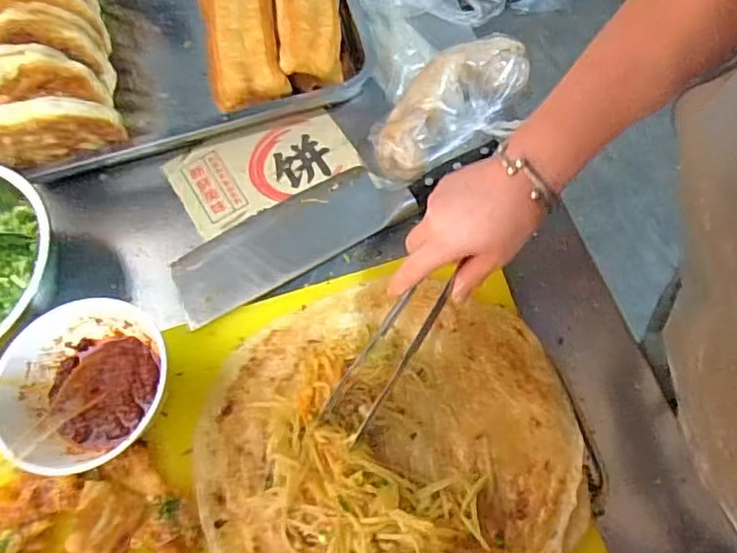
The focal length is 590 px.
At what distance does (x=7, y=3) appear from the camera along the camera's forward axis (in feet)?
1.97

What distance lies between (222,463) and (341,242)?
20.9cm

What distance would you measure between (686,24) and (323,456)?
0.40m

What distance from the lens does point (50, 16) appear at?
596 mm

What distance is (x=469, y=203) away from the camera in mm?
407

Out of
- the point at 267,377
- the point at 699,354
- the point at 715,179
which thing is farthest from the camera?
the point at 267,377

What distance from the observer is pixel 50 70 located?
573 millimetres

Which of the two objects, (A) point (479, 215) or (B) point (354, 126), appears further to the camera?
(B) point (354, 126)

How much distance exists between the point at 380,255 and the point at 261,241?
0.369 feet

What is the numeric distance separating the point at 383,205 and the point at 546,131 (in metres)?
0.20

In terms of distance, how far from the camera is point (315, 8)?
0.58 meters

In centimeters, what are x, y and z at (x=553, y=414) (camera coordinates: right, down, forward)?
(14.9, 10.9, 45.4)

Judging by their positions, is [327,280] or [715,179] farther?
[327,280]

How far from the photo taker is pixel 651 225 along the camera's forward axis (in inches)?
53.80

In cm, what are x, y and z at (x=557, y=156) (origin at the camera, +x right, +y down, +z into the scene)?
(13.0, -8.2, 38.5)

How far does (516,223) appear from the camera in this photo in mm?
395

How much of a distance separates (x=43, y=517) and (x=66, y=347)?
0.417 feet

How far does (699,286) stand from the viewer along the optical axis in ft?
0.95

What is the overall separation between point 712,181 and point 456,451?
0.28 meters

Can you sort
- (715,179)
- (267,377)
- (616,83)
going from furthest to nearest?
(267,377) → (616,83) → (715,179)

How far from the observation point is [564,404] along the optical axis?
1.498 feet

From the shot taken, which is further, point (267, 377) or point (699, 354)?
point (267, 377)

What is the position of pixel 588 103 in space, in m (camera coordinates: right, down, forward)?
(0.146, -0.114, 0.369)
